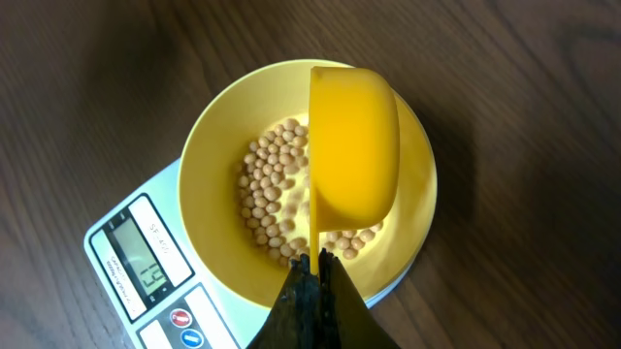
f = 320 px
In the depth comparison of point (x=383, y=205) and point (x=38, y=35), the closer one is point (x=383, y=205).
From the viewpoint of this photo, point (x=191, y=287) is 19.9 centimeters away.
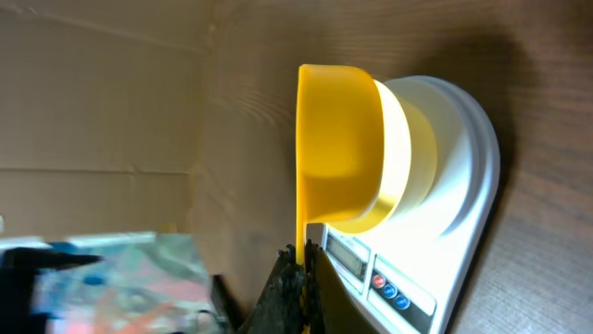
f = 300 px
In the depth comparison of point (x=32, y=34) and point (x=546, y=142), the closer one is point (x=546, y=142).
From the viewpoint of this photo, point (x=214, y=189) is 78.3 centimeters away.
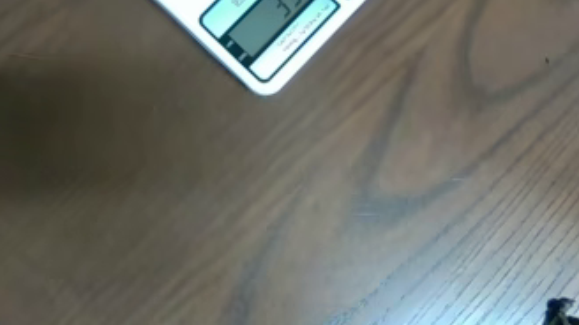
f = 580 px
From the viewpoint of this photo, point (x=55, y=78) is 34.5 centimeters away.
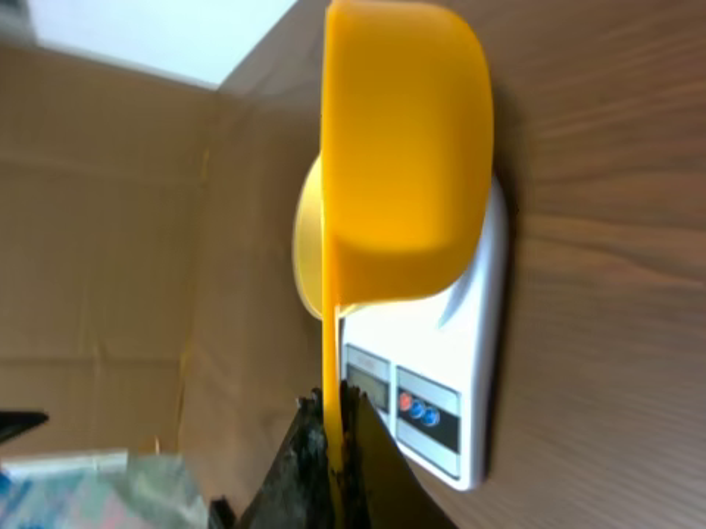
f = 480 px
From the viewpoint of this photo, point (x=144, y=346) is 98.8 centimeters away.
